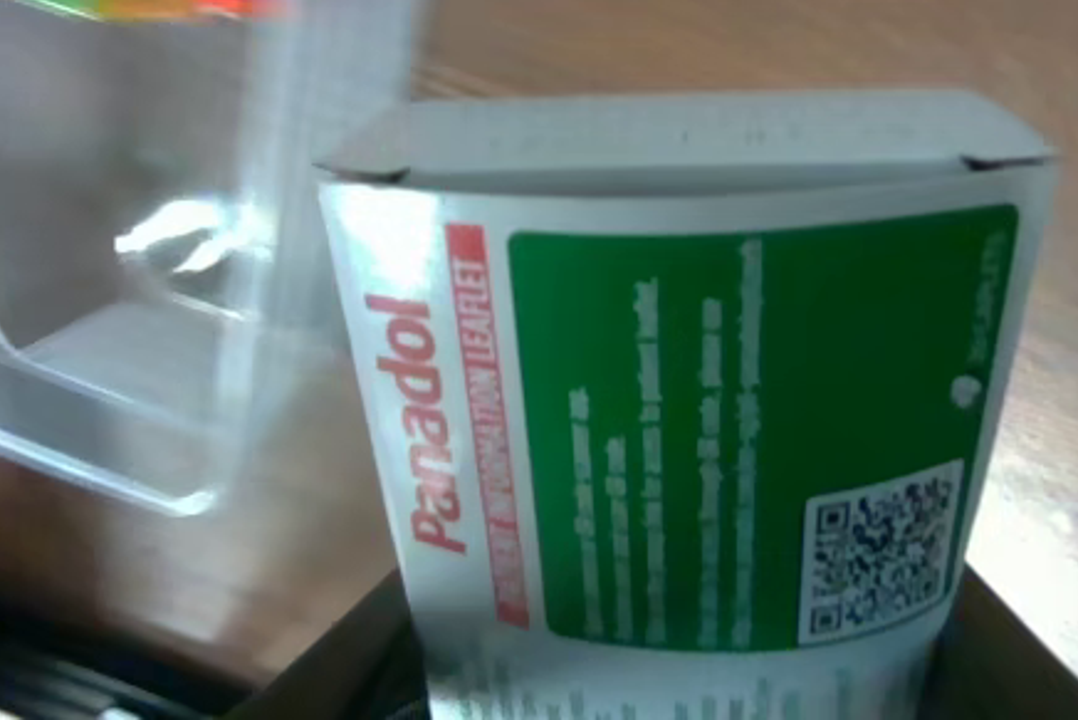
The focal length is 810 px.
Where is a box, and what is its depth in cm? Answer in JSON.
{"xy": [683, 288], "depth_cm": 5.5}
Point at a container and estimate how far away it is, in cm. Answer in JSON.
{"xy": [100, 327], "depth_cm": 36.9}
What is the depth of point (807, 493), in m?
0.062
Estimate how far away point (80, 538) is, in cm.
41.7
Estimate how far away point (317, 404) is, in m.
0.363
